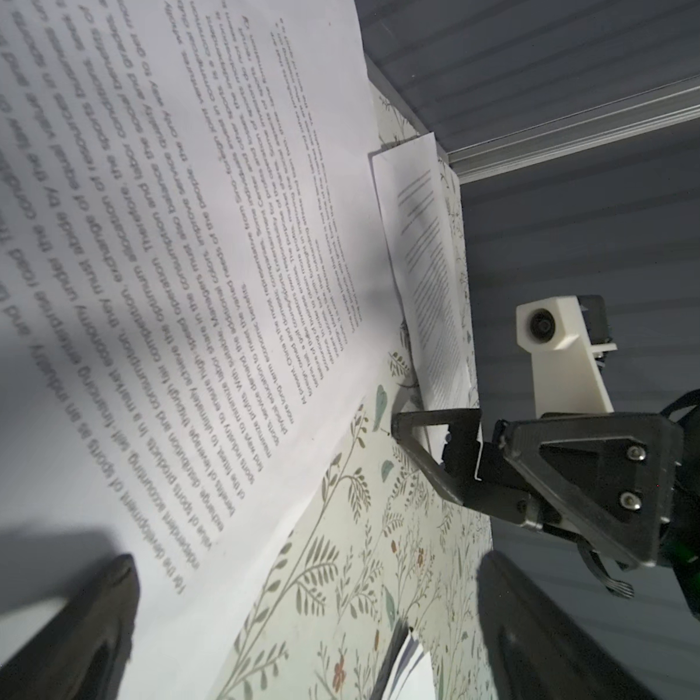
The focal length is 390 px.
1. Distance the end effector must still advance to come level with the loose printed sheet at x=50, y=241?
approx. 0.028 metres
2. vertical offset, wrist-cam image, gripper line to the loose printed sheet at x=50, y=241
up: 0.069 metres
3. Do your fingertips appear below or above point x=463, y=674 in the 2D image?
above
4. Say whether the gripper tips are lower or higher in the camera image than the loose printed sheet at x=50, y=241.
lower
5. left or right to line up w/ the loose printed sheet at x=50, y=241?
left
